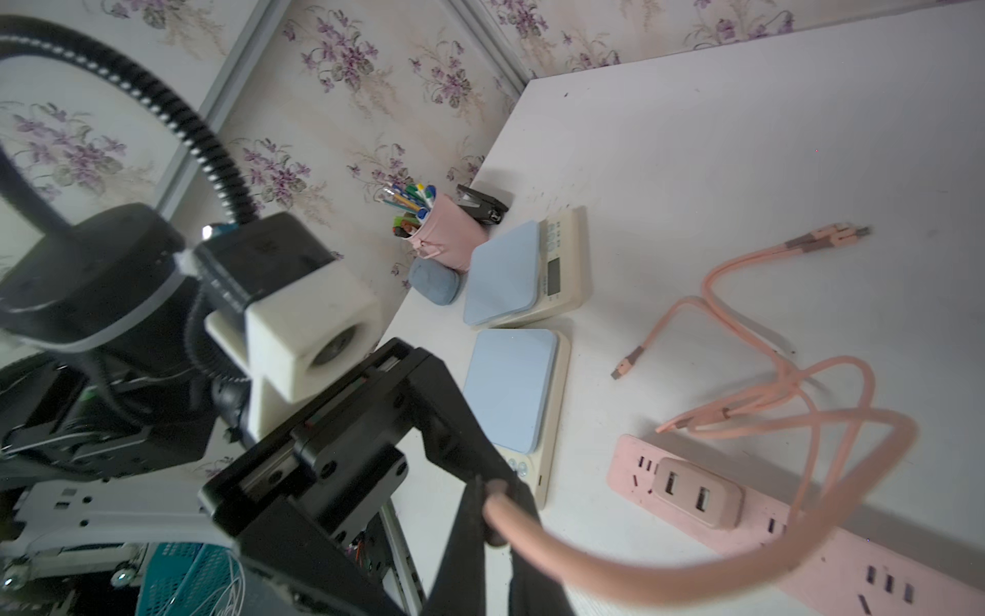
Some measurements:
Query: Tell me how far into the scene the scale at x=525, y=274 sits, measured from the camera. Answer in a sentence.
Result: The camera is separated from the scale at x=525, y=274 by 442 millimeters.
Query: How wide is the plug at x=692, y=488, so I know how far to open the claw? Answer in a sentence.
Result: To fit around the plug at x=692, y=488, the fingers should spread 30 millimeters.
Query: From where the camera stands, is the plug at x=692, y=488 or the pink pen cup at x=449, y=234 closer? Answer in a sentence.
Result: Between the pink pen cup at x=449, y=234 and the plug at x=692, y=488, the nearer to the camera turns out to be the plug.
